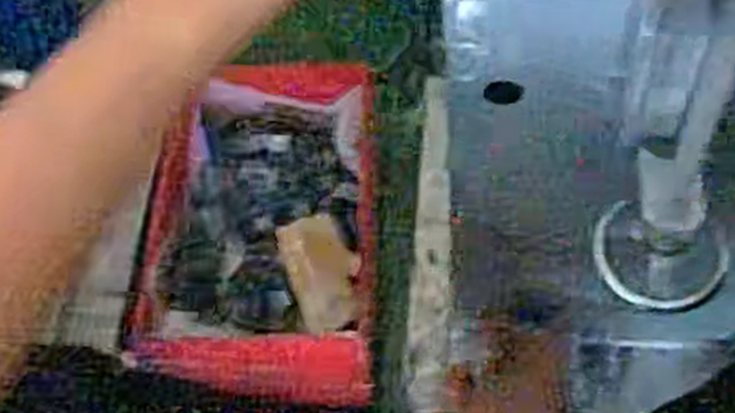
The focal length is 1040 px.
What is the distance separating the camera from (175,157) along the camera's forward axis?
4.036ft

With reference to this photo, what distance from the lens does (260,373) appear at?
105.7 cm

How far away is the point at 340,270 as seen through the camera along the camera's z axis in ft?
3.823

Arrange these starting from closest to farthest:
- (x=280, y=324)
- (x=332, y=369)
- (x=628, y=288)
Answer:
(x=628, y=288) → (x=332, y=369) → (x=280, y=324)

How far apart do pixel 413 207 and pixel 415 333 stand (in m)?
0.151

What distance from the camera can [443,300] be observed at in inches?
44.98

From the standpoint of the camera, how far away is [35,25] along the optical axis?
39.65 inches

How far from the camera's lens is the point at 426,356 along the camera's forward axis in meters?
1.131

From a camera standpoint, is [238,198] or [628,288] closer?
[628,288]

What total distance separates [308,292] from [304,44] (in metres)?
0.313

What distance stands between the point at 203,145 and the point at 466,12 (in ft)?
2.087

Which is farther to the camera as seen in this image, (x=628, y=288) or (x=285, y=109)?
(x=285, y=109)

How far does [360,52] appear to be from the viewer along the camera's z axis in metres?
1.248

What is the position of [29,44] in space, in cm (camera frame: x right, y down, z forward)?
(-31.9, -15.4, 100.3)

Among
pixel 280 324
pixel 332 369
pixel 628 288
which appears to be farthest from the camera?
pixel 280 324

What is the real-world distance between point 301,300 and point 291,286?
2.8 cm

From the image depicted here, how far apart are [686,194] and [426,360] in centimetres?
50.6

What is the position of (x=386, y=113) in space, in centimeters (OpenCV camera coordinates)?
(2.3, -11.0, 122.5)

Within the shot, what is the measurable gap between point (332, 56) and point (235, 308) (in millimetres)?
324

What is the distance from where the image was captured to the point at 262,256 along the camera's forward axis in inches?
47.41

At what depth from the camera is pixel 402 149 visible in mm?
1214

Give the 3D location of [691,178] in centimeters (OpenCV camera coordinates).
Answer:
(21.4, -1.8, 67.2)
